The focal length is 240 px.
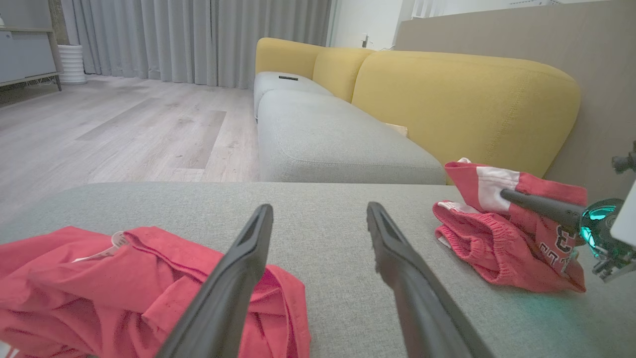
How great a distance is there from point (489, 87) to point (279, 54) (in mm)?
2354

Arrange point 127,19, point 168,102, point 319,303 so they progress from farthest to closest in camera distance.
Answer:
point 127,19, point 168,102, point 319,303

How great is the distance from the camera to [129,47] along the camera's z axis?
9.344 ft

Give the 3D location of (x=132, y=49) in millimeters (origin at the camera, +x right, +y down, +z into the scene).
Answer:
(-2253, -1713, 2855)

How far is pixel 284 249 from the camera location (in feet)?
0.905

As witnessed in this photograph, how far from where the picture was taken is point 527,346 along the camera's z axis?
0.215m

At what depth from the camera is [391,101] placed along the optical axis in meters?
1.187

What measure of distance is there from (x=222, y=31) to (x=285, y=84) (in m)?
2.066

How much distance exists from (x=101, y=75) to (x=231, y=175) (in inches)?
122.01

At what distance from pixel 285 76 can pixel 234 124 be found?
0.564 metres

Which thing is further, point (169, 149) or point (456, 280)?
point (169, 149)

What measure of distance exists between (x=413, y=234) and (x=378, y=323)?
0.504ft

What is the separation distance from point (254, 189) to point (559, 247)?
39.5 centimetres

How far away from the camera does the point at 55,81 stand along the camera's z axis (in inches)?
85.59

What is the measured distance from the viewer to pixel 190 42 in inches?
116.87

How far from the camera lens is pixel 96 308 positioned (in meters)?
0.145

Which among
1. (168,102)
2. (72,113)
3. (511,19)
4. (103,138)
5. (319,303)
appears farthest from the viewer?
(168,102)

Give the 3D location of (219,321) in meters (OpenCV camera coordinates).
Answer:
(-0.023, 0.032, 0.057)

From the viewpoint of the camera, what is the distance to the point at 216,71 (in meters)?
3.211

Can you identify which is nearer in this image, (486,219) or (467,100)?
(486,219)

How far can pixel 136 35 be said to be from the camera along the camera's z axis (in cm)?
278.8

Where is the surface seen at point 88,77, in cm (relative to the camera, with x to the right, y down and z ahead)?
(-261.2, -127.9, 264.0)

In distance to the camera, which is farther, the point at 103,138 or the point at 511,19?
the point at 103,138
